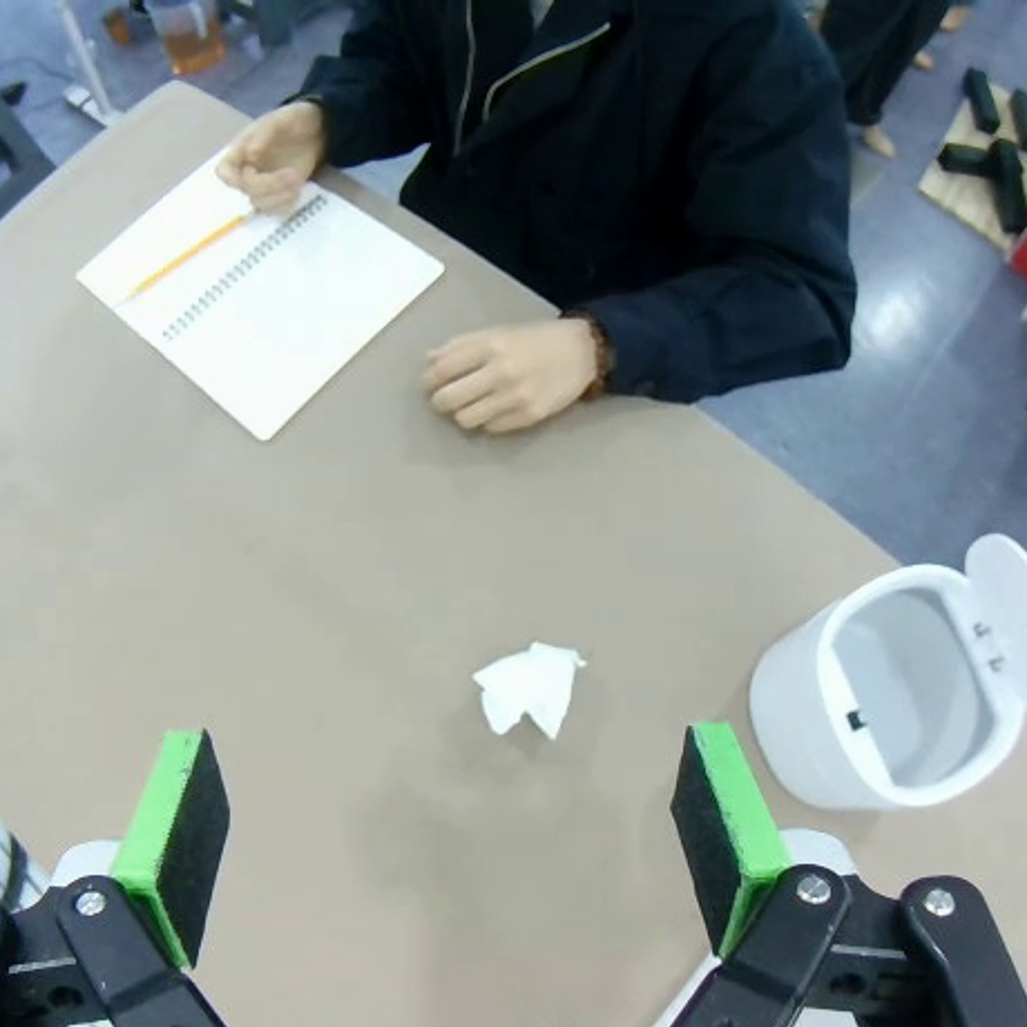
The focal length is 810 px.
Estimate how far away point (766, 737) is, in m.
0.521
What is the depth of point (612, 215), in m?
0.682
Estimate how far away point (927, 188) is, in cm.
185.4
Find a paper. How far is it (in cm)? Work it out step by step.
Pixel: (530, 688)
Endpoints: (473, 683), (573, 695)
Span in pixels = √((573 − 473)² + (695 − 683)²) = 101 px
True span ≈ 6.9 cm
Depth = focal length × true span / span in pixels = 810 × 6.9 / 101 = 55.3 cm
